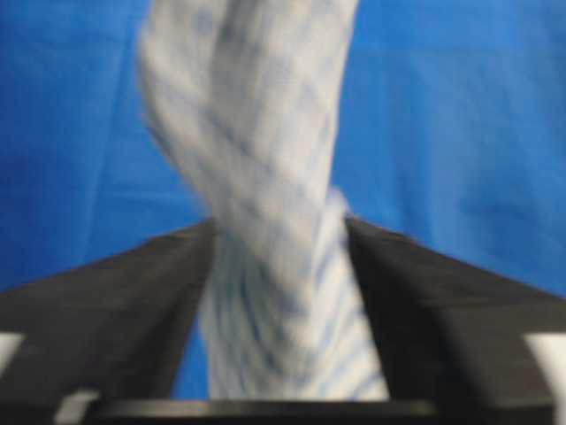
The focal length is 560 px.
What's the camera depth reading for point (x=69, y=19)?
0.651 m

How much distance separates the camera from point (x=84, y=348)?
0.090 m

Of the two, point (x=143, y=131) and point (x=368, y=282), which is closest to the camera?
point (x=368, y=282)

